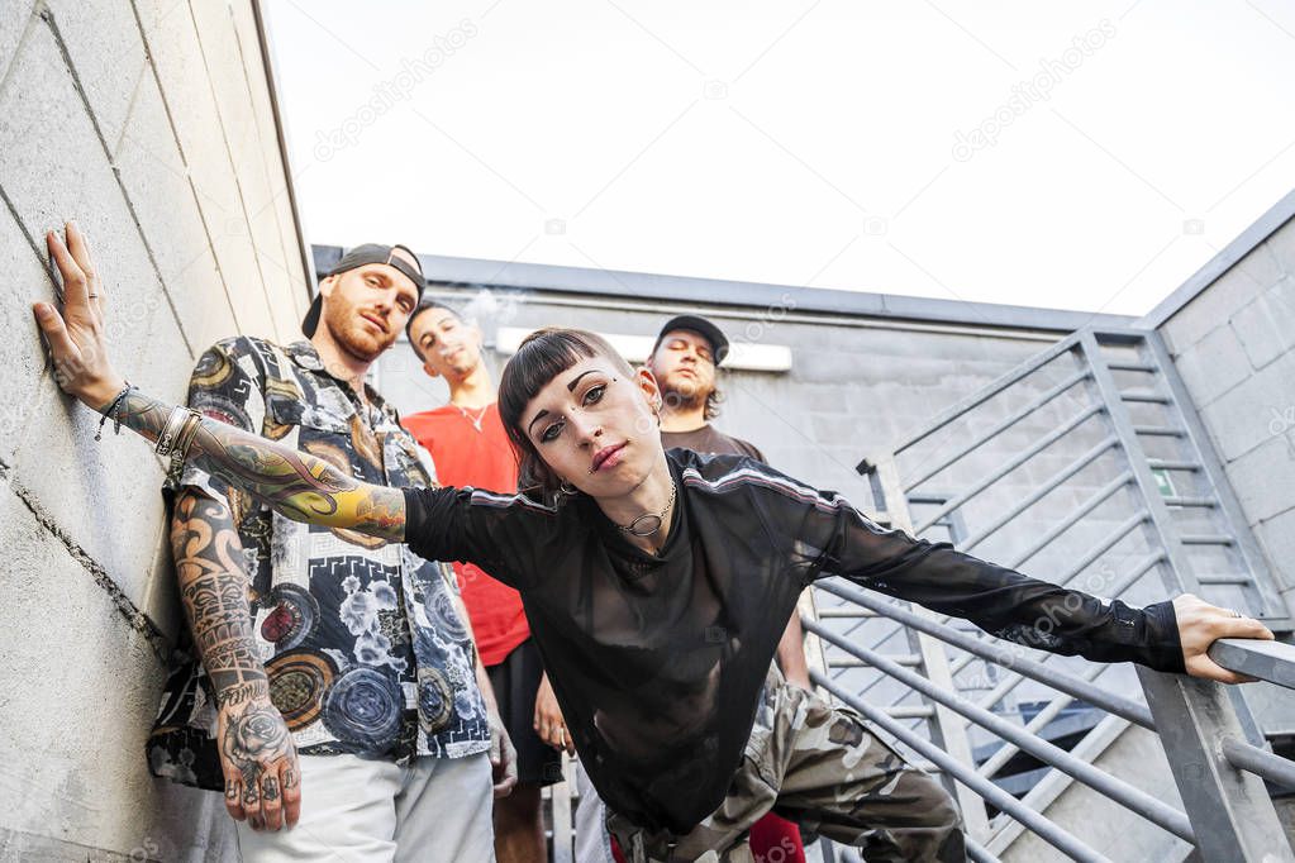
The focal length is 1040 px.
Along the camera's viewing axis, the black backwards cap @ (360, 262) is 200 cm out.
When the spot at pixel (0, 52) and the patterned button-up shirt are compared by distance to the camera, the closer is the spot at pixel (0, 52).
The range offset of the black t-shirt @ (723, 611) beyond the spot at pixel (85, 316) is 37 cm.
Measured from the camera, the spot at pixel (682, 694) is 156 cm away.
